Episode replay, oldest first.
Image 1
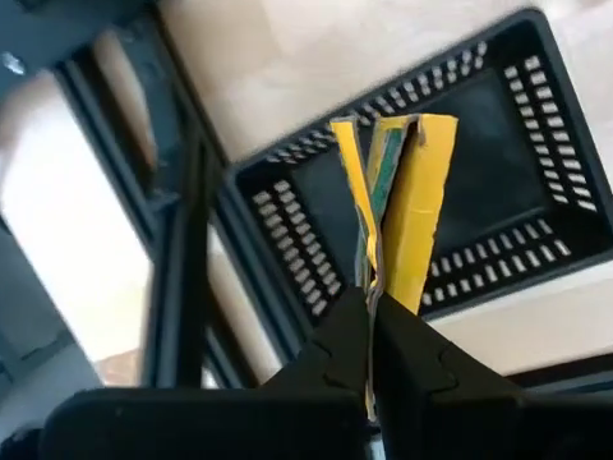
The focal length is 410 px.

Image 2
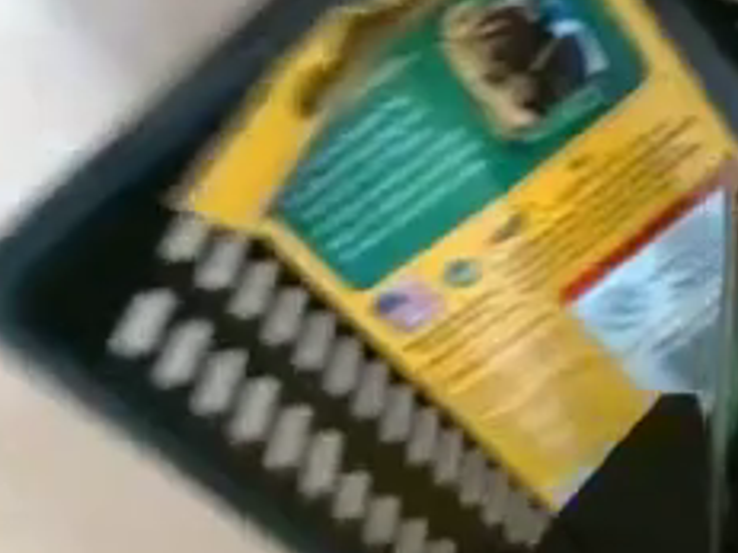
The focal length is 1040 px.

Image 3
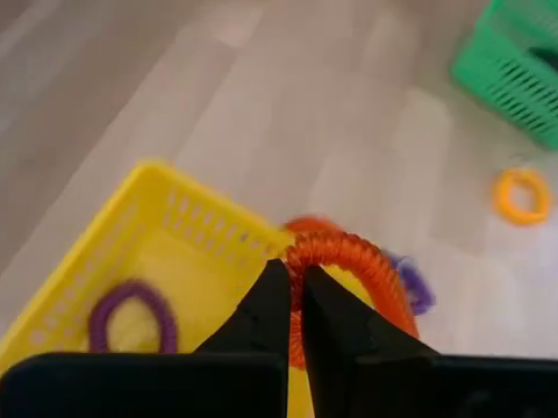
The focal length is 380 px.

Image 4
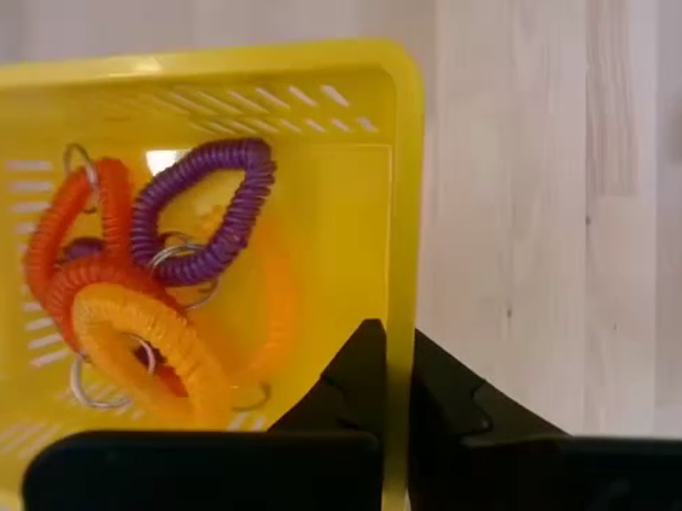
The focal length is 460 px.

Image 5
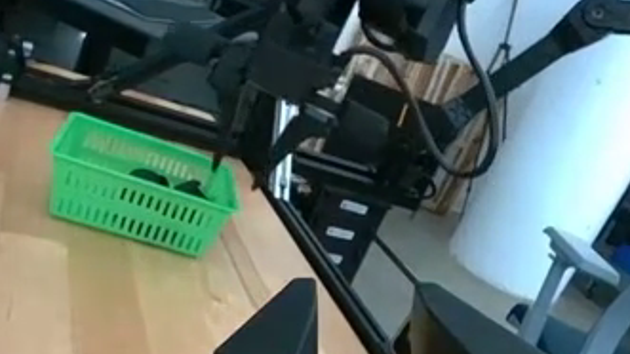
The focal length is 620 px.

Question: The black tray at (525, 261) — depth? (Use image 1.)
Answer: 22.6 centimetres

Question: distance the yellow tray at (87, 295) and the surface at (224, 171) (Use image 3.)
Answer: 13.4 centimetres

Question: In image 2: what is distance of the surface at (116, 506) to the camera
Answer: 22.4 centimetres

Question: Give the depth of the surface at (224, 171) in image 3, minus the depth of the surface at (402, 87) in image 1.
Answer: 8.7 centimetres

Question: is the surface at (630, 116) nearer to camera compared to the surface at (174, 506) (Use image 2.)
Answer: Yes

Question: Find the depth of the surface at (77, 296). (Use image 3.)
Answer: 19.4 centimetres

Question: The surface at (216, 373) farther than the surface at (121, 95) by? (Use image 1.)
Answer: 5.0 centimetres

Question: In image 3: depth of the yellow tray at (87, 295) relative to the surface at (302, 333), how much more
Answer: 11.5 centimetres

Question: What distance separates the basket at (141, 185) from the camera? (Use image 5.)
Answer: 49.5 centimetres

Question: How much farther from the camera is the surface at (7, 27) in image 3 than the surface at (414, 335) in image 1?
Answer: 20.7 centimetres

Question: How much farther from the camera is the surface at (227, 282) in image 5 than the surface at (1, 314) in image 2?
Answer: 36.5 centimetres

